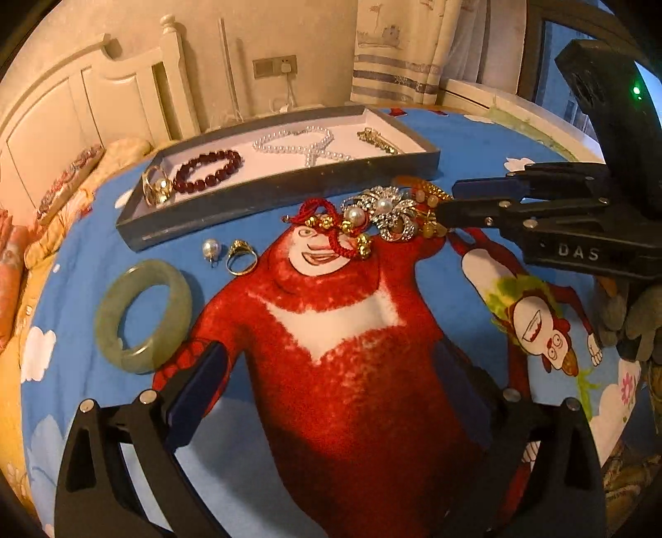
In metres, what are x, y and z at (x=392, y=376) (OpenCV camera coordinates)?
(0.030, 0.050, 0.112)

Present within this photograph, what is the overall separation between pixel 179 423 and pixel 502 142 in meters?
0.495

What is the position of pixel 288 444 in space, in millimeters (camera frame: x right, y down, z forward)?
(-19, 77, 95)

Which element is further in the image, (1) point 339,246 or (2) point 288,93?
(2) point 288,93

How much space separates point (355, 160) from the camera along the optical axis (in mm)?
183

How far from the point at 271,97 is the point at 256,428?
112.7 centimetres

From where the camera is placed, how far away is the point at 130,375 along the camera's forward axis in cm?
11.0

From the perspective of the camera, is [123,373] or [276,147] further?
[276,147]

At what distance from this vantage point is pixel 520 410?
54 mm

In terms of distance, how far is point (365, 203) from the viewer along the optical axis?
6.67 inches

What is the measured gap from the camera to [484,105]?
0.416 m

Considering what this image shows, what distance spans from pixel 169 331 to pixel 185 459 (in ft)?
0.228

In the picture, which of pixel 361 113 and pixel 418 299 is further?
pixel 361 113

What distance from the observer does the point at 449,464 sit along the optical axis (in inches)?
3.21

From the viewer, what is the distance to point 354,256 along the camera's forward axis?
0.158 meters

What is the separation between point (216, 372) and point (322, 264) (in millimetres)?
90

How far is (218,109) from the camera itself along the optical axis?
82.2cm

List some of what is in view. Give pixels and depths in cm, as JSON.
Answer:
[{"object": "blue cartoon-print worktop", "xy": [475, 149], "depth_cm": 28.1}, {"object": "shallow grey jewellery tray", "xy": [269, 194], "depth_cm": 18.4}]
